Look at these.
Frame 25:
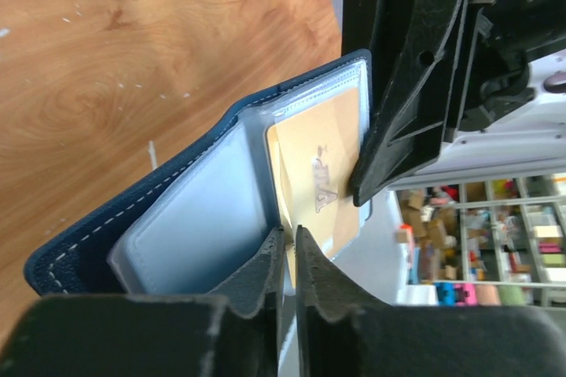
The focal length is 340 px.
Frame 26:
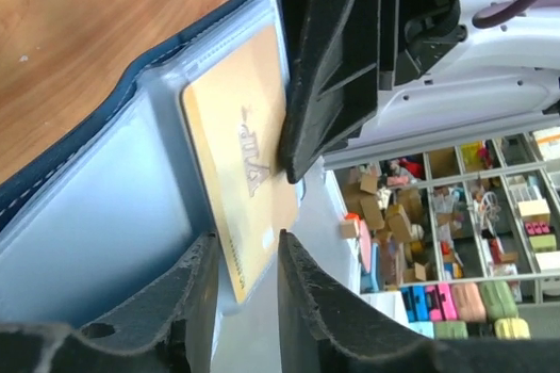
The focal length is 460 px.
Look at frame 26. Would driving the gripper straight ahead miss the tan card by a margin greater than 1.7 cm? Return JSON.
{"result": true}
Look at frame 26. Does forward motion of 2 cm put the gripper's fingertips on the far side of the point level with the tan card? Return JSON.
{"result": false}
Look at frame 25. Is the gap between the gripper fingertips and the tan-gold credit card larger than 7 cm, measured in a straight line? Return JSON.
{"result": false}
